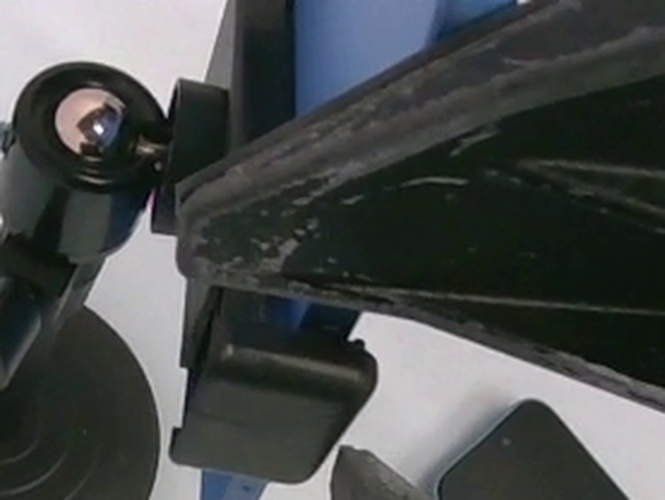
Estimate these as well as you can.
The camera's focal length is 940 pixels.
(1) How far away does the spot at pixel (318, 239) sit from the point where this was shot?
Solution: Approximately 10.8 centimeters.
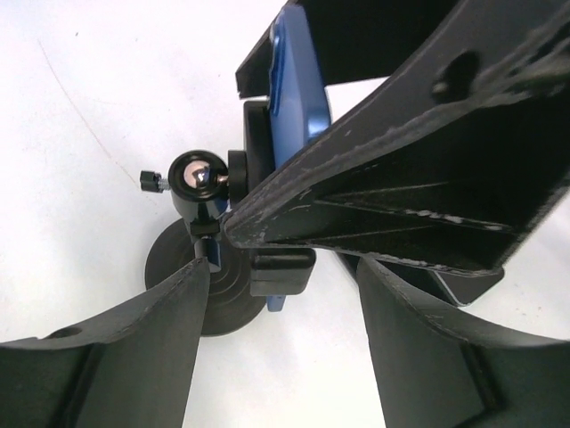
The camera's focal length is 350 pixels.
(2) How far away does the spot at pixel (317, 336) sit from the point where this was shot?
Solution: Approximately 30.0 centimeters.
